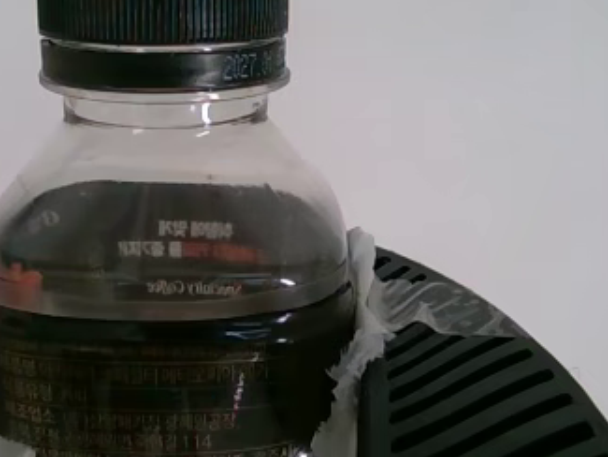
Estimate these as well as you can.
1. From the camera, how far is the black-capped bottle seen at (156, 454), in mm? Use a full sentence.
Seen from the camera, the black-capped bottle seen at (156, 454) lies at a depth of 93 mm.
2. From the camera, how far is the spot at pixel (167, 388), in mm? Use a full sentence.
Seen from the camera, the spot at pixel (167, 388) lies at a depth of 90 mm.
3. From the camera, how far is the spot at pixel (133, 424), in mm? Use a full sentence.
Seen from the camera, the spot at pixel (133, 424) lies at a depth of 91 mm.
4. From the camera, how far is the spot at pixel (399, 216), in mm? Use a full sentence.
Seen from the camera, the spot at pixel (399, 216) lies at a depth of 668 mm.
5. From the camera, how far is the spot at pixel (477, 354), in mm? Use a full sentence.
Seen from the camera, the spot at pixel (477, 354) lies at a depth of 99 mm.
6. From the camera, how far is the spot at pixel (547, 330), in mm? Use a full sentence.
Seen from the camera, the spot at pixel (547, 330) lies at a depth of 861 mm.
